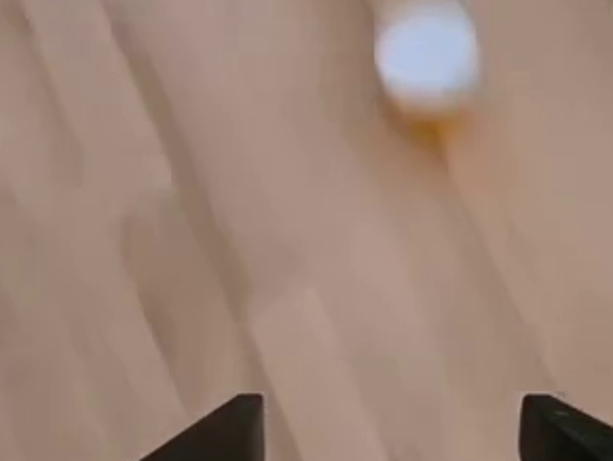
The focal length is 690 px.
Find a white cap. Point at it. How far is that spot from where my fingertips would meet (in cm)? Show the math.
Where the fingertips would meet: at (399, 421), depth: about 10.9 cm
White cap: at (428, 56), depth: about 29.6 cm
Ahead = object depth - fingertip depth = 29.6 - 10.9 = 18.7 cm
Right of the fingertips: about 3.1 cm
Down from the fingertips: about -12.6 cm
Distance = sqrt(ahead^2 + right^2 + down^2) = sqrt(18.7^2 + 3.1^2 + (-12.6)^2) = 22.8 cm
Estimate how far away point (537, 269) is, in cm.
35.2
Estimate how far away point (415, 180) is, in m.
0.364
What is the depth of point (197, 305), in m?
0.378
